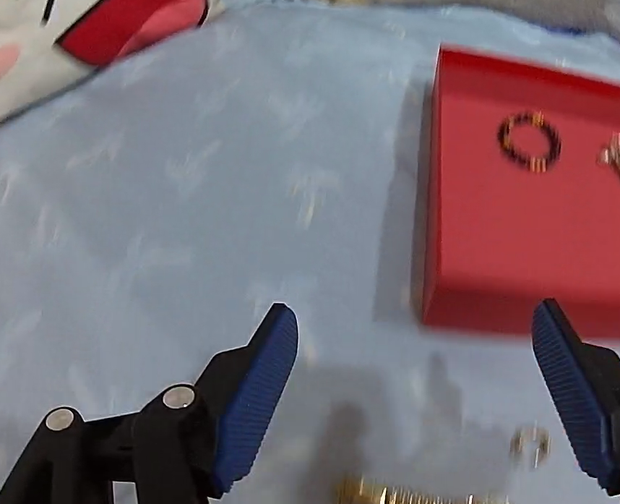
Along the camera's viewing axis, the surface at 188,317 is 22.9 cm out.
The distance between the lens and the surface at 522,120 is 33.5 cm.
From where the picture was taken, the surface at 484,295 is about 18.8 cm away.
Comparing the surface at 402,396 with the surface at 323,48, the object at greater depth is the surface at 323,48.
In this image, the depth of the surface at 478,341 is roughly 21.7 cm.
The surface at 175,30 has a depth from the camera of 41.0 cm.
